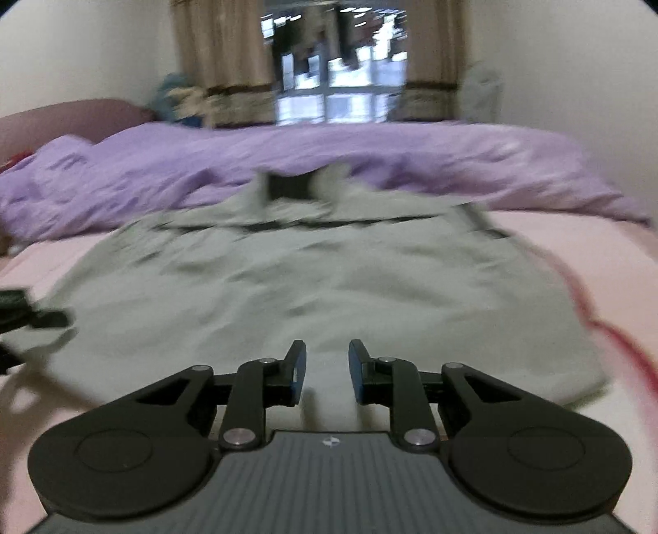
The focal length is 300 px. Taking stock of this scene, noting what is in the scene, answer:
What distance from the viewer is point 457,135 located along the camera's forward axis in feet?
2.014

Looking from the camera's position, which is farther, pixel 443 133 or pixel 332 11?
pixel 332 11

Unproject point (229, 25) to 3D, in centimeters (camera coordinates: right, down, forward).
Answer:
(-77.7, -191.9, 168.2)

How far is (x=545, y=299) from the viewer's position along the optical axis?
22.0 cm

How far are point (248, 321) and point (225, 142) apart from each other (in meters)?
0.663

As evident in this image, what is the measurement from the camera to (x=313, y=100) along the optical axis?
3157mm

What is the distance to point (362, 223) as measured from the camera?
1.234 feet

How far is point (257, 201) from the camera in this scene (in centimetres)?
45.0

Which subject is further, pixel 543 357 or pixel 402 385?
pixel 543 357

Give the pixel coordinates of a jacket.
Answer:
[363,267]

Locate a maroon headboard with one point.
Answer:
(62, 119)

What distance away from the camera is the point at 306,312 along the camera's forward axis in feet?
0.808

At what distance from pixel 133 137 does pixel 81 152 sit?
500 mm

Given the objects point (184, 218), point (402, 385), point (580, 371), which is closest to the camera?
point (402, 385)

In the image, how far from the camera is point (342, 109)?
126.75 inches

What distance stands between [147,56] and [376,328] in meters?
2.862

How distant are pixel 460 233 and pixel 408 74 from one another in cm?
225.6

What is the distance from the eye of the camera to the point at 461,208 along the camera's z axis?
379 millimetres

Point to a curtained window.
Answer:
[329, 82]

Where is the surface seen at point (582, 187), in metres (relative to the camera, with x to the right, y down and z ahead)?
(0.500, -0.172, 0.434)
